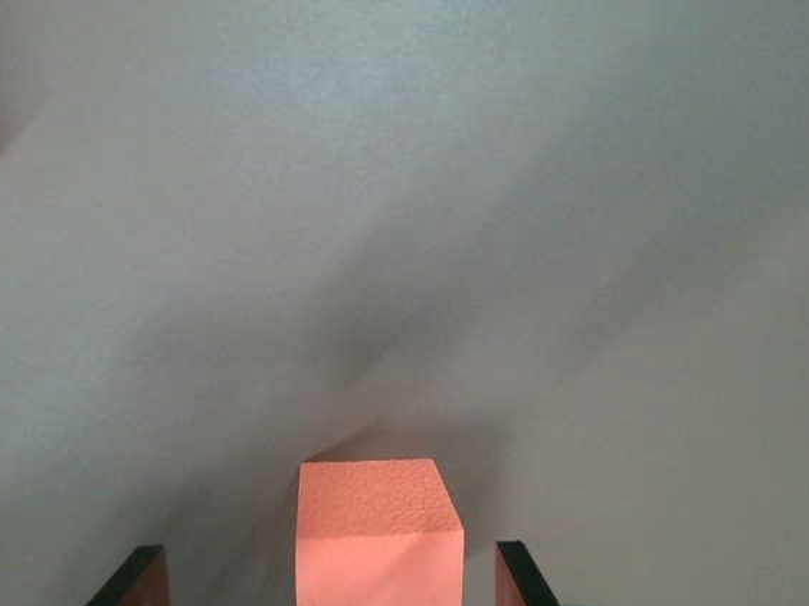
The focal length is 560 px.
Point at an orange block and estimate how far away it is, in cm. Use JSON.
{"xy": [377, 524], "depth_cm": 18.5}
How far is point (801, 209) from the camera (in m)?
0.230
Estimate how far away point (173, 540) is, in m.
0.241
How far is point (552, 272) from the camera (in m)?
0.228
